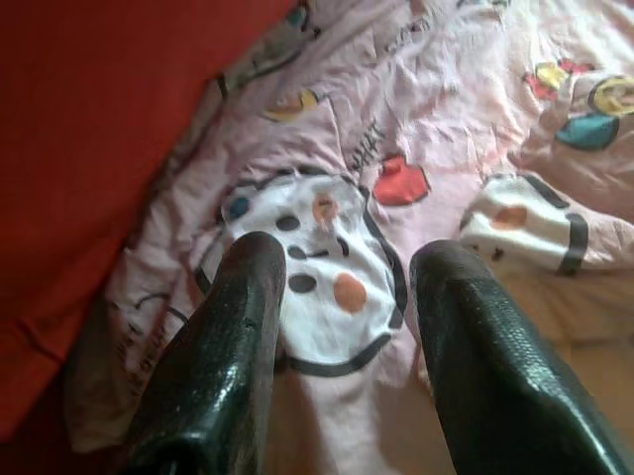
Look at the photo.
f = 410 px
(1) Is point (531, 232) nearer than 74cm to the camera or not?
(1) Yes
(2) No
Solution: (1)
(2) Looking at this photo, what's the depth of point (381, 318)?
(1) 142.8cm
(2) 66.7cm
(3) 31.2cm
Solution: (3)
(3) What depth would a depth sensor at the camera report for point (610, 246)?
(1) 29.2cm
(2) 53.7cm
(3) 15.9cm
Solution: (1)
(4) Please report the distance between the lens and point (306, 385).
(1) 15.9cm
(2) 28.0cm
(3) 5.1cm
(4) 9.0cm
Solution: (2)
